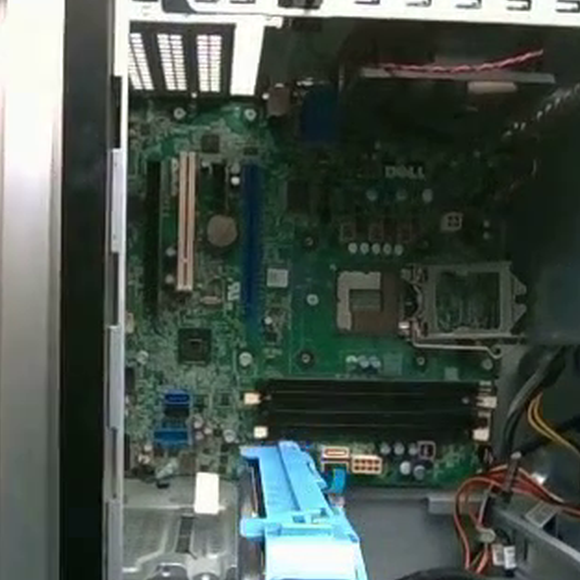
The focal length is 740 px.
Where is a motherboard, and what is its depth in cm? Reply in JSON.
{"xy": [327, 293], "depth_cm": 47.0}
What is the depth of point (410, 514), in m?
0.49
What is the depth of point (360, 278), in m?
0.47
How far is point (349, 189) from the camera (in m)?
0.47
